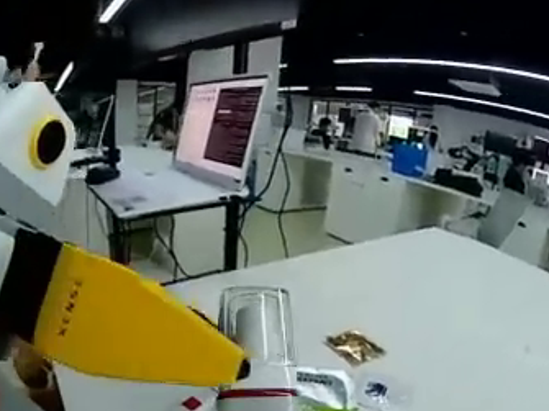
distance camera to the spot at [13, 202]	127 millimetres
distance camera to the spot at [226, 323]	118 millimetres
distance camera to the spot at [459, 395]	332 millimetres
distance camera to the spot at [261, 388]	97 millimetres
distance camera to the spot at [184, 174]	844 millimetres
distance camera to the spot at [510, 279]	732 millimetres
